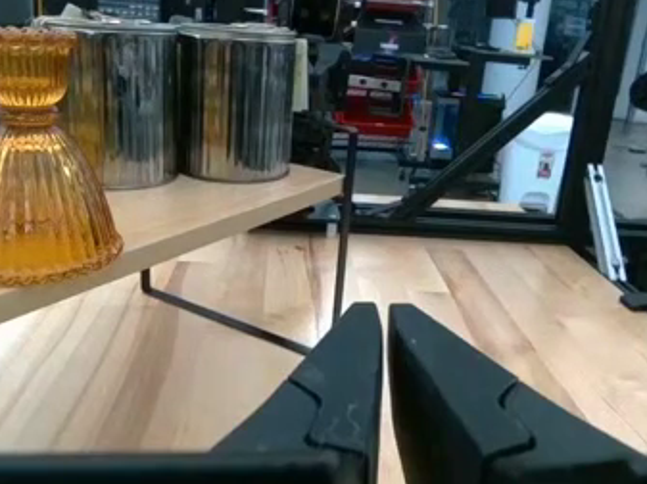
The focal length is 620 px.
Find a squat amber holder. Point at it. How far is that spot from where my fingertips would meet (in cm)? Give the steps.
Where the fingertips would meet: pixel (387, 337), depth ≈ 11.0 cm
Squat amber holder: pixel (31, 233), depth ≈ 23.2 cm
Forward = object depth - fingertip depth = 23.2 - 11.0 = 12.2 cm
Right of the fingertips ≈ -12.2 cm
Down from the fingertips ≈ -1.7 cm
Distance = sqrt(forward^2 + right^2 + down^2) = sqrt(12.2^2 + (-12.2)^2 + (-1.7)^2) = 17.3 cm
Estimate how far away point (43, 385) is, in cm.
40.8
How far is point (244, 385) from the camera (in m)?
0.433
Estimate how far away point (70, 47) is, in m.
0.238
